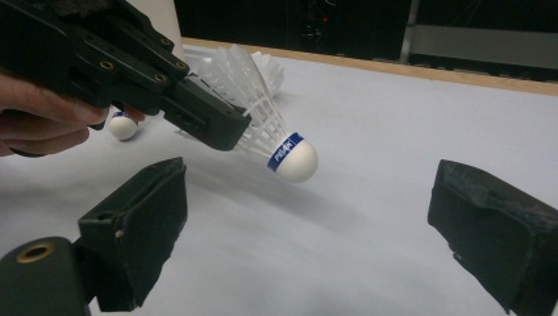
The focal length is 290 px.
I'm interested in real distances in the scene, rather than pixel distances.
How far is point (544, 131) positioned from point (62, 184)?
452 mm

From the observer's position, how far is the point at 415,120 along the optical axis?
1.001ft

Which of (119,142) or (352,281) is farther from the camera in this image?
(119,142)

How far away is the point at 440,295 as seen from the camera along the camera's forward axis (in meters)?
0.160

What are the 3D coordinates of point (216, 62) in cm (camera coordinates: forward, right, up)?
(15.6, -3.4, 5.2)

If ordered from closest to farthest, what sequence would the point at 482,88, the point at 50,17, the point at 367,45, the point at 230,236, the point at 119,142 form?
the point at 50,17
the point at 230,236
the point at 119,142
the point at 482,88
the point at 367,45

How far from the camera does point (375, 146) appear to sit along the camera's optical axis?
271 mm

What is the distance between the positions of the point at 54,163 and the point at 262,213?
0.217 m

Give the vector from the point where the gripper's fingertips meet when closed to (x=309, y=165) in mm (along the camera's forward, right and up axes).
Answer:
(44, 8, 5)

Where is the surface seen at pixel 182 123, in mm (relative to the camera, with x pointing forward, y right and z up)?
(145, -49, 18)

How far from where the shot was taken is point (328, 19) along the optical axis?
71.55 inches

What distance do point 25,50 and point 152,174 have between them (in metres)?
0.096

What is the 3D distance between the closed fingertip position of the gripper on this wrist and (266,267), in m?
0.091

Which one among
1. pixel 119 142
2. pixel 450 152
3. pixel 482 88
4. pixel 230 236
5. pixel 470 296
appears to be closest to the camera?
pixel 470 296

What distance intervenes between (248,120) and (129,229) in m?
0.094

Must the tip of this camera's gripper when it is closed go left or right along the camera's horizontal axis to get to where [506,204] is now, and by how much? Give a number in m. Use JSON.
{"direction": "right", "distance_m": 0.041}

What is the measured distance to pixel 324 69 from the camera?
0.432 meters

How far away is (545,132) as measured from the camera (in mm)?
274

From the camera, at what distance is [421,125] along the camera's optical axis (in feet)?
0.969

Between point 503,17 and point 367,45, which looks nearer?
point 503,17

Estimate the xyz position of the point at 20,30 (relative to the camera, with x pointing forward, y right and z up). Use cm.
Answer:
(11.6, -10.5, 5.2)

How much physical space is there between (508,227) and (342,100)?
301 millimetres

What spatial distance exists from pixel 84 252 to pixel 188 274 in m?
0.129

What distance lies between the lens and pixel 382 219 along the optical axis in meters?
0.204

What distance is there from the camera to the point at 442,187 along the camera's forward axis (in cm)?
8.1

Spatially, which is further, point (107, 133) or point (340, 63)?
point (340, 63)

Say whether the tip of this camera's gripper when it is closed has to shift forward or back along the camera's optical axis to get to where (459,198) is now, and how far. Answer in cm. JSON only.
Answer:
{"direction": "back", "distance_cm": 3.8}
